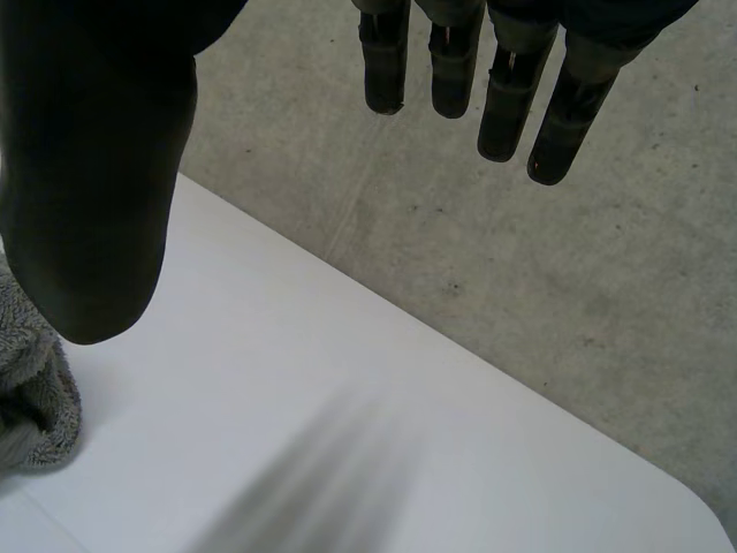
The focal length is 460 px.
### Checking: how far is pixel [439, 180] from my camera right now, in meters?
Somewhere near 0.679 meters.

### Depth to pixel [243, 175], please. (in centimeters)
Approximately 80.3 centimeters.

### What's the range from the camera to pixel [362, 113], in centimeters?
Somewhere near 70.3 centimeters.

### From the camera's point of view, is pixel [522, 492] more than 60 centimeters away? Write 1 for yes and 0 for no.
0

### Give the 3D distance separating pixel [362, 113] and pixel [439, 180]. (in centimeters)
Estimated: 16.1 centimeters.

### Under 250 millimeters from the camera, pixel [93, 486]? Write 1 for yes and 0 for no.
0

